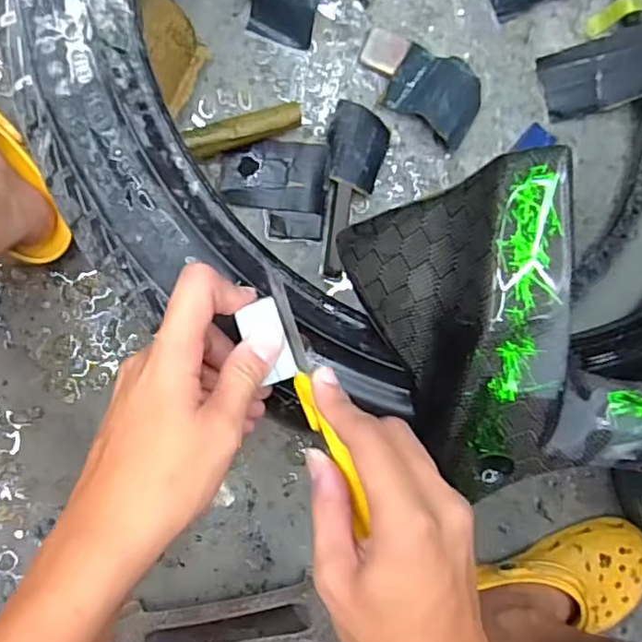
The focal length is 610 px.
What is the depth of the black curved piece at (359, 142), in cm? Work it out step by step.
Edges: (358, 103), (359, 193)
Real span ≈ 9.3 cm
Apparent span = √((359 − 358)² + (193 − 103)²) = 90 px
Distance from the camera = focal length × real span ÷ apparent span = 610 × 9.3 ÷ 90 = 63.0 cm
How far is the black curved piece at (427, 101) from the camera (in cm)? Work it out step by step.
Edges: (396, 69), (475, 119)
Real span ≈ 9.7 cm
Apparent span = √((475 − 396)² + (119 − 69)²) = 93 px
Distance from the camera = focal length × real span ÷ apparent span = 610 × 9.7 ÷ 93 = 63.6 cm
